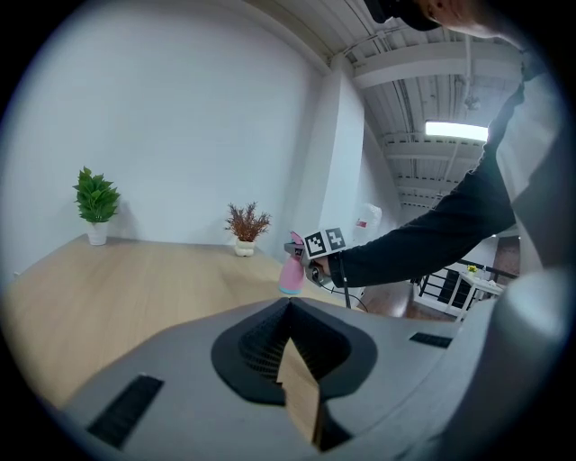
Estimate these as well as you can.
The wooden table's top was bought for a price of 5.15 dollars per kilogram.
Operator: Which is the more faraway one, the surface at (244, 142) or the bottle located at (289, 271)? Answer in JSON.
Robot: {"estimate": "surface at (244, 142)"}
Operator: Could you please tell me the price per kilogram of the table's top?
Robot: The table's top cost 5.15 dollars per kilogram.
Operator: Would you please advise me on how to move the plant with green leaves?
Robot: Please hold it gently by its white pot and keep it upright, so the leaves aren't bent.
Operator: Any idea how far the surface at (191, 116) is from the bottle located at (289, 271)? In centimetres, please. No need to be exact. Answer in JSON.
Robot: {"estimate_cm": 95}
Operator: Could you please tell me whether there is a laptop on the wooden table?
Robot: No, there is no laptop on the wooden table.
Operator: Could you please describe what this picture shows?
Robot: A wide-angle view shows a wooden table with two potted plants against a white wall, a person's dark-sleeved arm reaching in with a pink object and black-and-white square markers near the hand, and a grey gripper in the foreground.
